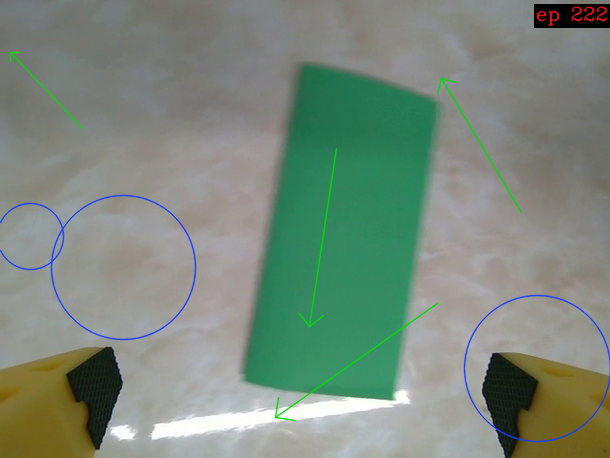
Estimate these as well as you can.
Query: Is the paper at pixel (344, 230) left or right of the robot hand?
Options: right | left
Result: right
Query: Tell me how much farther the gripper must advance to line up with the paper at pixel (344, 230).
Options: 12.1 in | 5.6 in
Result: 5.6 in
